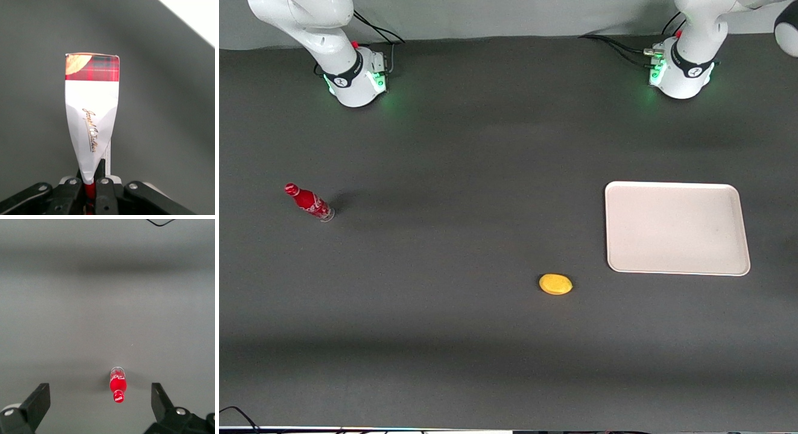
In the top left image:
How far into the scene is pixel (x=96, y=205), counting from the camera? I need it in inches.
3.3 in
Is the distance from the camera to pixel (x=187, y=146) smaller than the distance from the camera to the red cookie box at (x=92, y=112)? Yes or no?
No
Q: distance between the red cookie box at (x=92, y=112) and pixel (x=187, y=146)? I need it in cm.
40.0 cm
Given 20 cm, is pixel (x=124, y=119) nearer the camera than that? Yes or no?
No
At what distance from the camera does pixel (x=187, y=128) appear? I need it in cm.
43.8 cm
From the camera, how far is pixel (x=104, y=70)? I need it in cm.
11.9 cm
